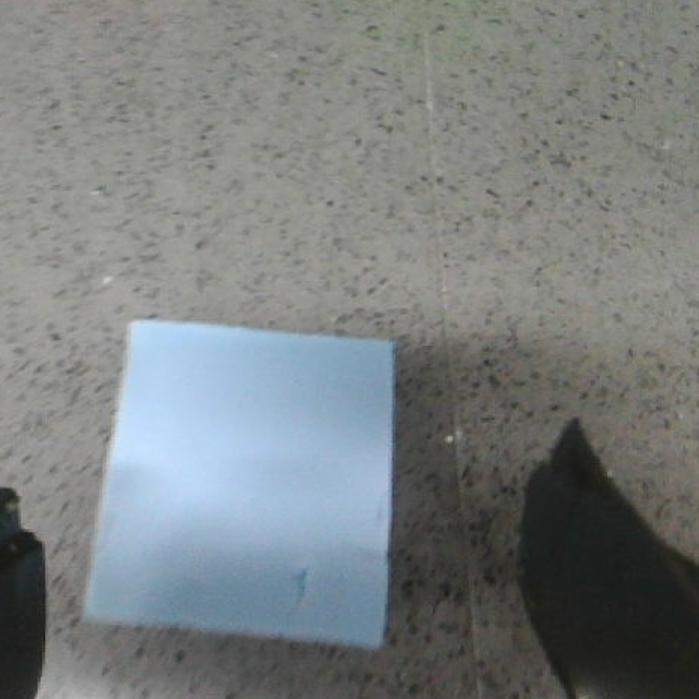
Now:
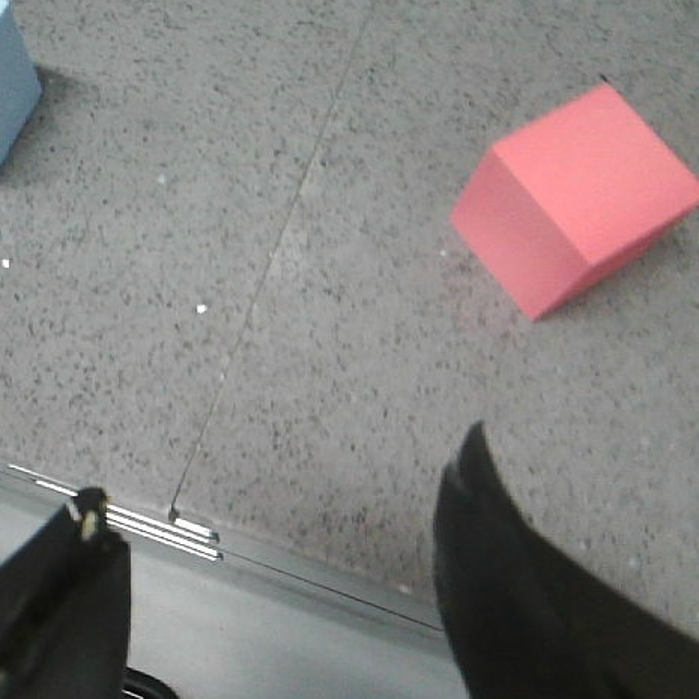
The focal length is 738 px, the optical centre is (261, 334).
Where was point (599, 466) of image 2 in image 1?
out of view
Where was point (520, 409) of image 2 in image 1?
out of view
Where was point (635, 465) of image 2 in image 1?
out of view
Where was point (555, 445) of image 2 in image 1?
out of view
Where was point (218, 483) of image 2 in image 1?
out of view
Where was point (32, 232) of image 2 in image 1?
out of view
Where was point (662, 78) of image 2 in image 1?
out of view
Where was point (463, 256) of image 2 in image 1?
out of view
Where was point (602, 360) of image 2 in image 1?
out of view
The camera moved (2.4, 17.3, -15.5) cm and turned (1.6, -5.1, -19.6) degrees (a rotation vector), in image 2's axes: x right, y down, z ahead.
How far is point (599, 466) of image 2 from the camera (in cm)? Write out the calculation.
Match in image 1: out of view, so can't triangulate
Estimated depth: about 30.8 cm
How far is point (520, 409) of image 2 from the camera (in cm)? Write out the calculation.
Match in image 1: out of view, so can't triangulate
Estimated depth: about 31.4 cm
